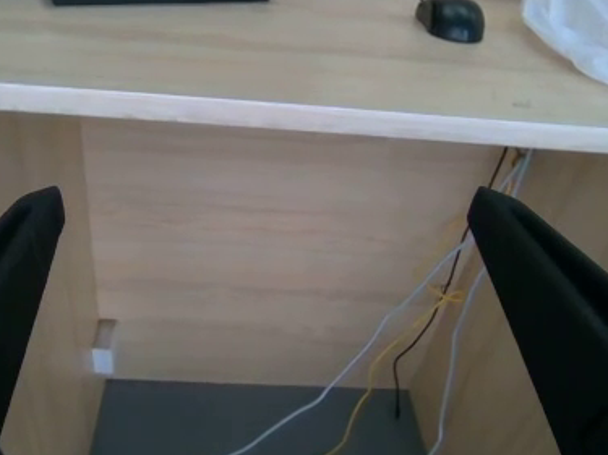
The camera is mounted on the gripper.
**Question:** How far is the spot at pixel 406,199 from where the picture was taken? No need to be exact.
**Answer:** 0.98m.

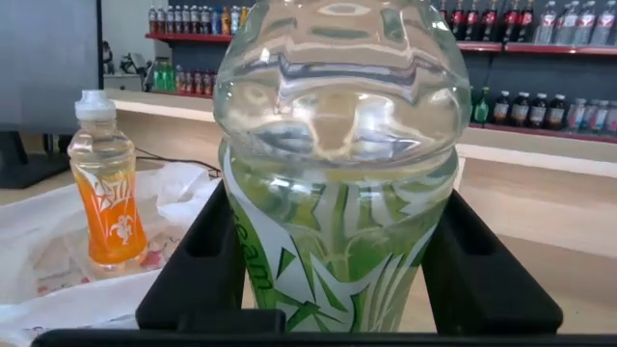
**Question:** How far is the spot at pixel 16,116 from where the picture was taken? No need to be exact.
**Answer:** 0.66m.

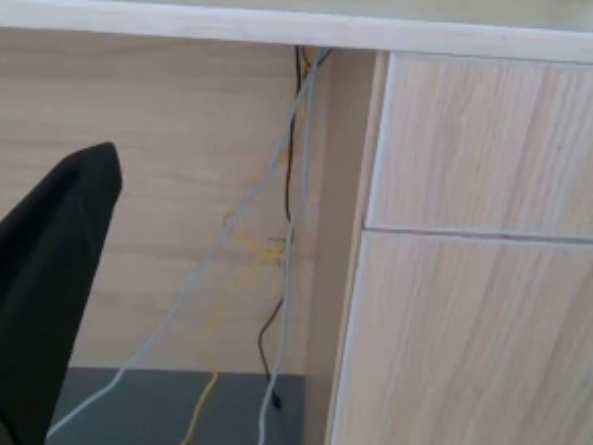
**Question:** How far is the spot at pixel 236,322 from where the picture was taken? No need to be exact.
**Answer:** 1.20m.

